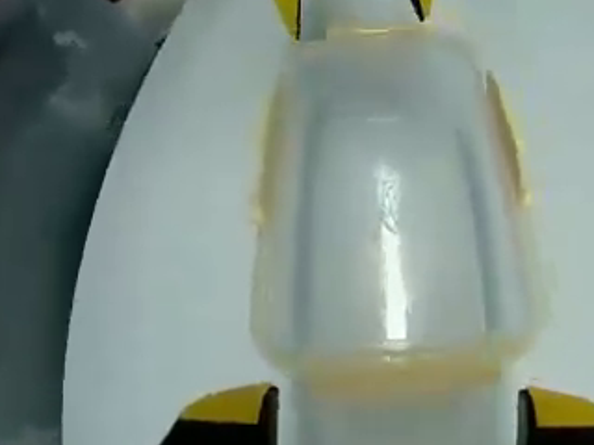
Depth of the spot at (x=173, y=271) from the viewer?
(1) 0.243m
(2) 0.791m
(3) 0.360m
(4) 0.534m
1

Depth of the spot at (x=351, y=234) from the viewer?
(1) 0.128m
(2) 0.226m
2

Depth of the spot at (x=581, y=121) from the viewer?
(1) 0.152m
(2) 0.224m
2

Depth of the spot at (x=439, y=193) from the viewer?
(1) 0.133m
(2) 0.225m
2

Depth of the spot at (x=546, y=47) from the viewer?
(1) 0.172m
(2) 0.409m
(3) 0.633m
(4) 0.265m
4

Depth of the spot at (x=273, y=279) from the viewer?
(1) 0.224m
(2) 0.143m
1

